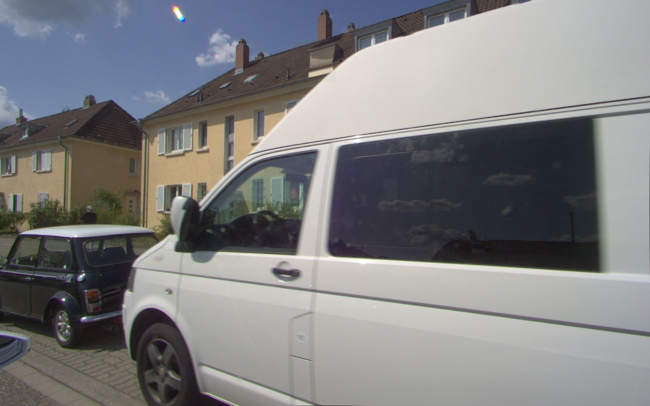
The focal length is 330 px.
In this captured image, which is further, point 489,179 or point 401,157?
point 401,157

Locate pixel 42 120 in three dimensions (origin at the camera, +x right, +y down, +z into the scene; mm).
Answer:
(-26063, -7814, 30599)

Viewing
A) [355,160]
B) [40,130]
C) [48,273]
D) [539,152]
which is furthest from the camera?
[40,130]

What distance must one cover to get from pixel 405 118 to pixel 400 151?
0.15 m

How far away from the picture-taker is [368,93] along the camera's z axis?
1.84m

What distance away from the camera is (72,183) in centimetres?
2168

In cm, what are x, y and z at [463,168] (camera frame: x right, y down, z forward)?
(66, -19, 159)

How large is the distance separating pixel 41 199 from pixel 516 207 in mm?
29625

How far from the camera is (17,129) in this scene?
31198mm

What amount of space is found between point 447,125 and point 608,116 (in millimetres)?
590

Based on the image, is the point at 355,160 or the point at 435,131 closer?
the point at 435,131

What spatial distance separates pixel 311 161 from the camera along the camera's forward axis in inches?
80.6

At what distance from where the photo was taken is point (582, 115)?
1197 millimetres

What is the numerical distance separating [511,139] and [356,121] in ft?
2.54

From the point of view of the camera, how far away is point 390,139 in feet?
5.29

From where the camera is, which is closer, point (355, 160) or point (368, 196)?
point (368, 196)

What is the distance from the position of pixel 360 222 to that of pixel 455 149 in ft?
1.91

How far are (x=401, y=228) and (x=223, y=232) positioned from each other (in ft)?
4.10

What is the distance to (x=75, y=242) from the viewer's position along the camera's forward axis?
12.9 feet

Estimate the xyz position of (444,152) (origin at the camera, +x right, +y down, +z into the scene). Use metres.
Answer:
(0.57, -0.26, 1.59)

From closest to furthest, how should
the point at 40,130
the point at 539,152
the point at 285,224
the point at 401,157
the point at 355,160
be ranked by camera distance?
the point at 539,152 → the point at 401,157 → the point at 355,160 → the point at 285,224 → the point at 40,130

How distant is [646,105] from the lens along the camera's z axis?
115 cm

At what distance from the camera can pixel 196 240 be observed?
7.51 feet
